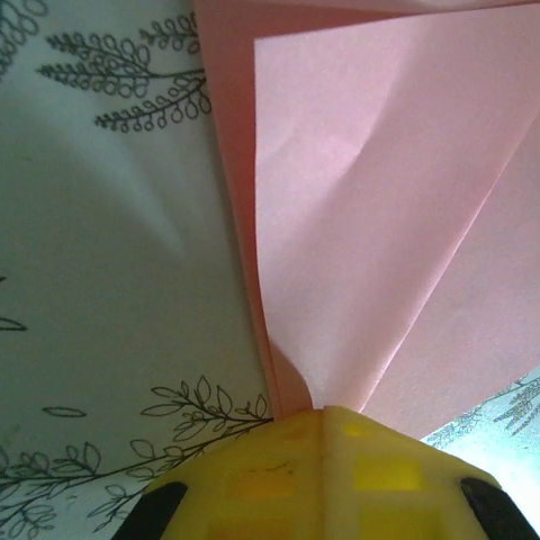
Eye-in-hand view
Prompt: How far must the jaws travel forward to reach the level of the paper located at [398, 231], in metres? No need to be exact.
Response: The approach depth from the fingertips to the paper located at [398, 231] is about 0.01 metres.

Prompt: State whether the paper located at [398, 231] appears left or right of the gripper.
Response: The side of the gripper that the paper located at [398, 231] is on is the right.

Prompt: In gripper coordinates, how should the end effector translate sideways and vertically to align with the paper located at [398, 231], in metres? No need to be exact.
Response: In the end effector's frame, pointing the fingers straight at the paper located at [398, 231] calls for a shift of 0.01 metres right and 0.04 metres up.

